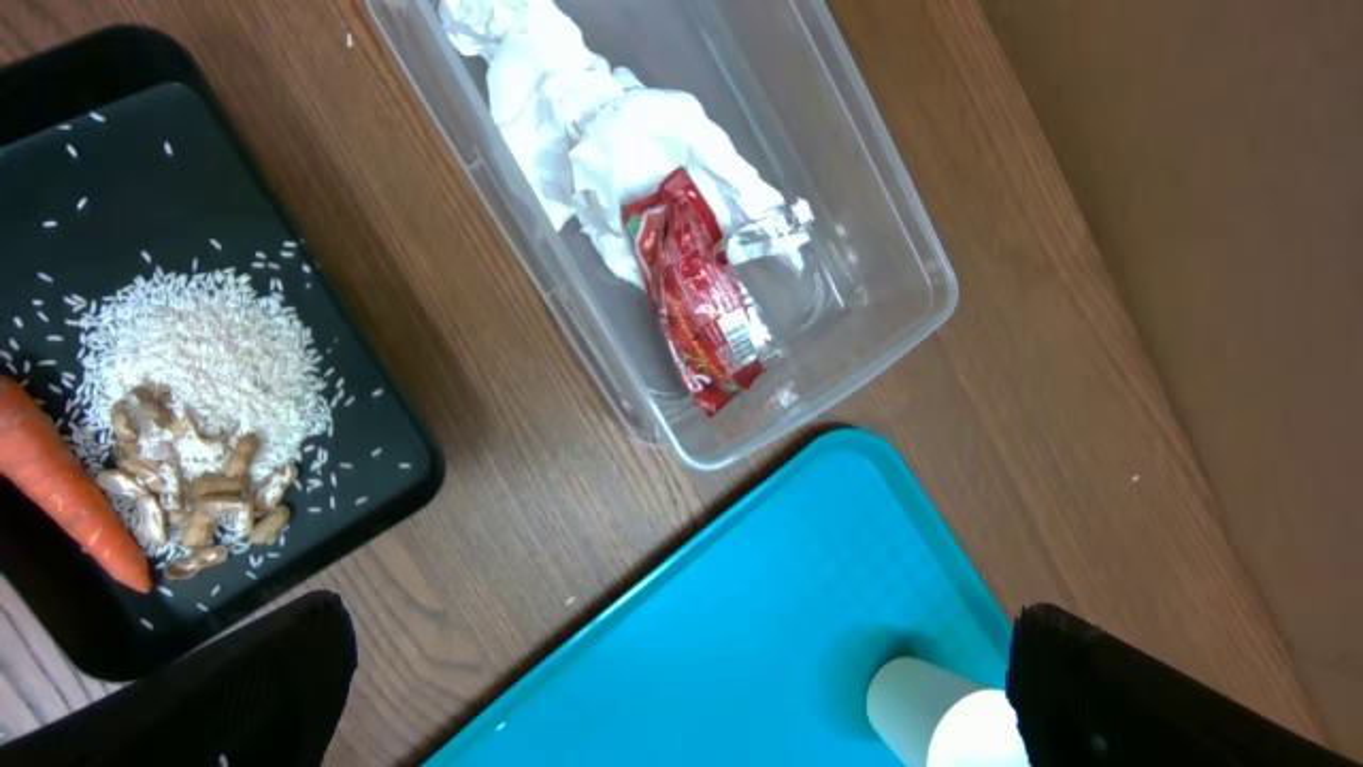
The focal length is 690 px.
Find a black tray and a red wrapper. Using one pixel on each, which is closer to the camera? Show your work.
Black tray: at (182, 205), depth ≈ 35.8 cm
Red wrapper: at (716, 333), depth ≈ 39.7 cm
Comparison: 35.8 < 39.7
Closer: black tray
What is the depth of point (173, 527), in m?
0.349
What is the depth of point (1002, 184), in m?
0.515
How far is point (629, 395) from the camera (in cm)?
42.0
